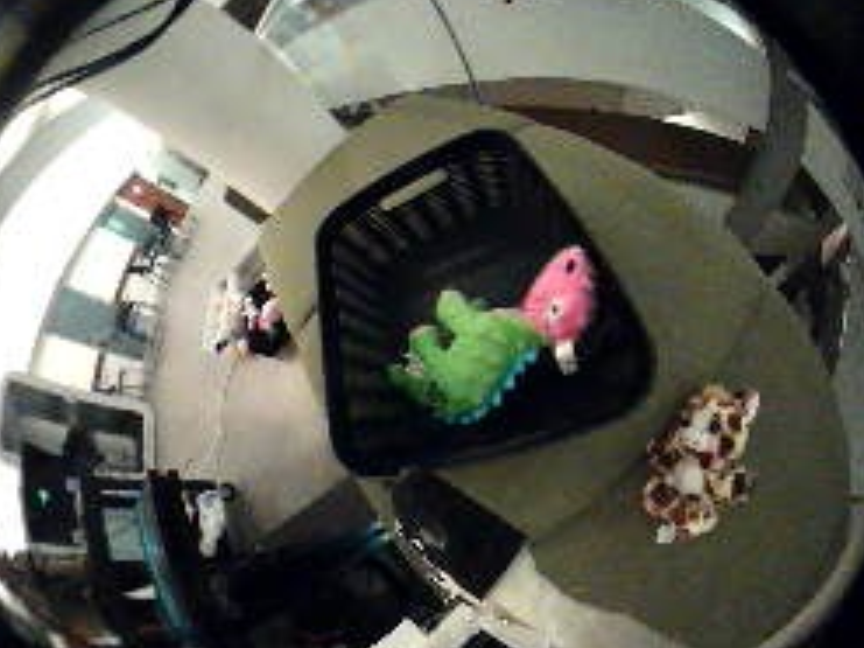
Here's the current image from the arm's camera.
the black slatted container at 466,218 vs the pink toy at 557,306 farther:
black slatted container
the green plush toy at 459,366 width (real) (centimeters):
11.8
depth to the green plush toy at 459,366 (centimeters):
27.5
